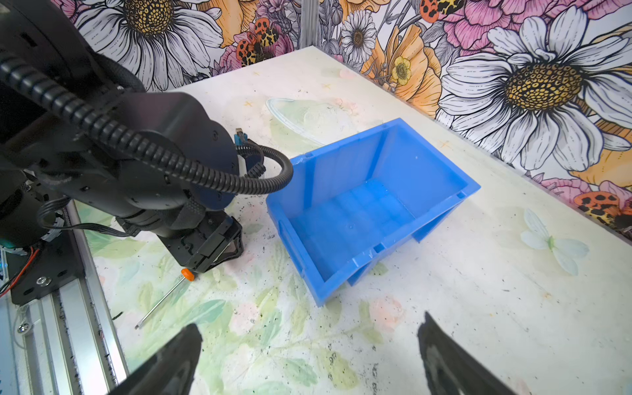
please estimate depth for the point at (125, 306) Approximately 28.1 centimeters
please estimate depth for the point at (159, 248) Approximately 32.4 centimeters
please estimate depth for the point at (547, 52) Approximately 37.9 centimeters
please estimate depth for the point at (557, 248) Approximately 37.3 centimeters
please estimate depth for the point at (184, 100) Approximately 12.4 centimeters
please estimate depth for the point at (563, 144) Approximately 41.7 centimeters
